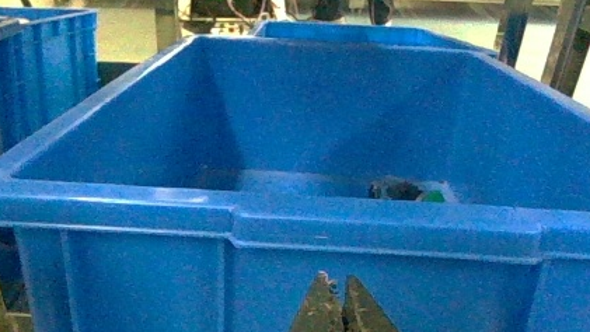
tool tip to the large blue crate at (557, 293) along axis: 10 cm
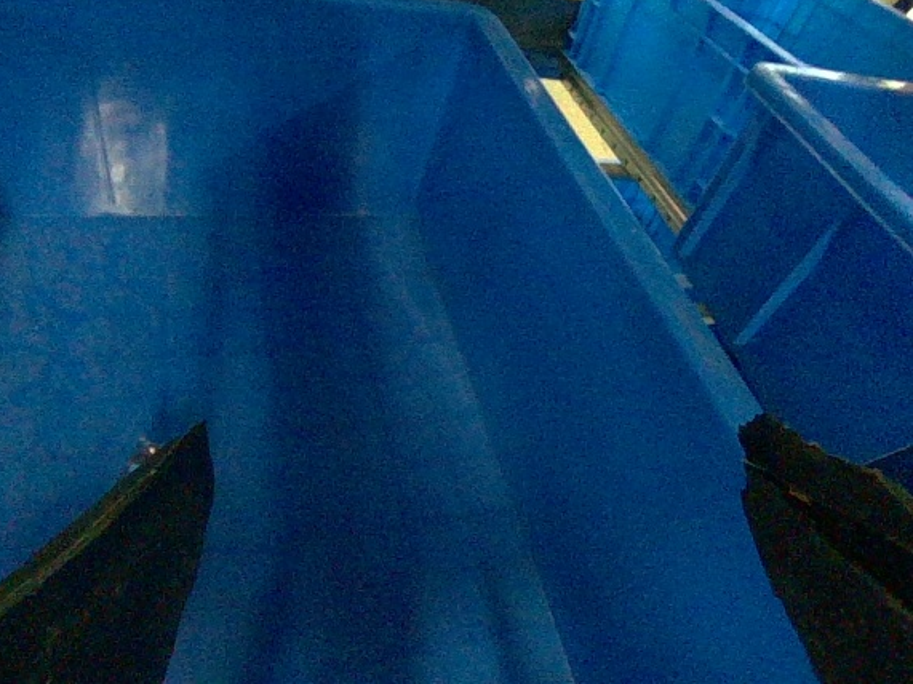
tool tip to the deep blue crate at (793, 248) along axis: 33 cm
